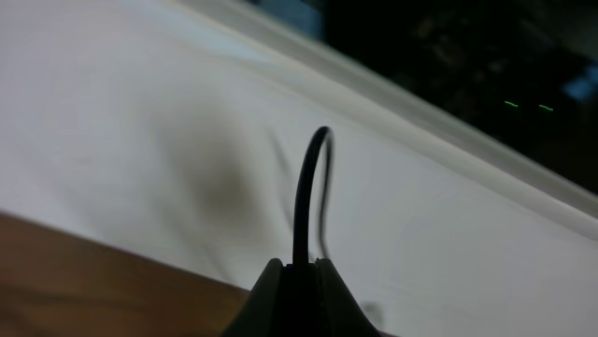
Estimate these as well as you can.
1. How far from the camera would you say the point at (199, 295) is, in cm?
about 44.8 centimeters
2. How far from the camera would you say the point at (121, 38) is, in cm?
about 24.1 centimeters
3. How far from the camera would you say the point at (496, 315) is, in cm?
about 45.3 centimeters
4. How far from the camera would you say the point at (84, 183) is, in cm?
about 35.1 centimeters
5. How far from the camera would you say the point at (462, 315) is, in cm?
about 46.0 centimeters
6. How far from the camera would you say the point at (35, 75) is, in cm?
about 26.7 centimeters
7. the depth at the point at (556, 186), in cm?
about 33.3 centimeters
